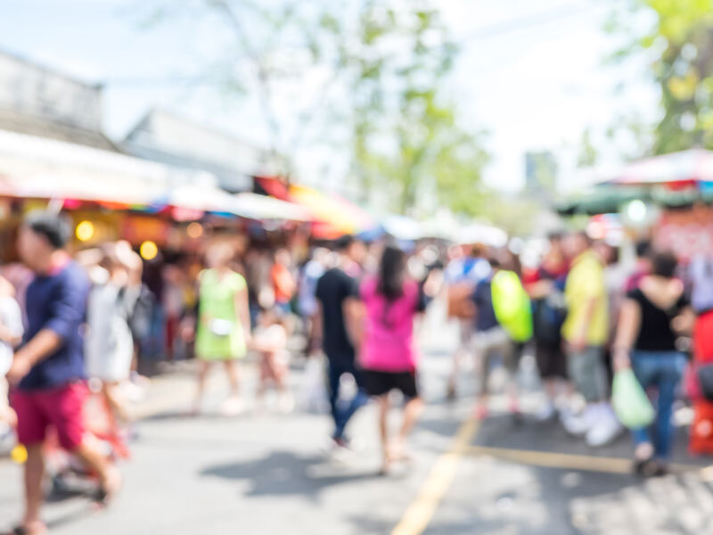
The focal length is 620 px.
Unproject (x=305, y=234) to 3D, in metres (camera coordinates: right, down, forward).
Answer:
(-1.28, -0.83, 15.37)

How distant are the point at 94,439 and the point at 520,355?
436 centimetres

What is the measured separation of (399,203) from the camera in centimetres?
4219

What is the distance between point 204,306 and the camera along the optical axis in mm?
6691

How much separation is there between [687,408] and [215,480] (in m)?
5.51

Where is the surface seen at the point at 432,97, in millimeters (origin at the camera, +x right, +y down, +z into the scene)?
(2203, -4908, 17828)

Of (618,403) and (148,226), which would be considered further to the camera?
(148,226)

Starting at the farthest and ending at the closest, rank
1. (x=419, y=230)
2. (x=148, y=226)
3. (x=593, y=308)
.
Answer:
(x=419, y=230) > (x=148, y=226) > (x=593, y=308)

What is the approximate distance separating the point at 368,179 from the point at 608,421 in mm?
31046

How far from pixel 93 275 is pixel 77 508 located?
6.01 feet

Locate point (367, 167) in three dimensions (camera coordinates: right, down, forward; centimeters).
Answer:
(64, -578, 3556)

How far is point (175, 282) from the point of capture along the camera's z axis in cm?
1035

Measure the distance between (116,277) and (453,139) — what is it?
38.8 meters

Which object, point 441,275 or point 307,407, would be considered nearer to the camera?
point 307,407

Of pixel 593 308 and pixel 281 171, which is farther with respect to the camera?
pixel 281 171

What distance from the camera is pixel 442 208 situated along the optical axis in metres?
54.6

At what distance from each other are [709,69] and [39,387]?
13771 mm

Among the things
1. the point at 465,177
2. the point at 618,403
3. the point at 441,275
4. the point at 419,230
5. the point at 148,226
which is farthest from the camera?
the point at 465,177

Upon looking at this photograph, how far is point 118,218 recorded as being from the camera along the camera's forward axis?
10750 mm

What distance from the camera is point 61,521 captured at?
13.2ft

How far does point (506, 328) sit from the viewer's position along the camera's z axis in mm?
6562

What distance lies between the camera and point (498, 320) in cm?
664

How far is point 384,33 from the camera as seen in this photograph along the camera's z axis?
53.4ft
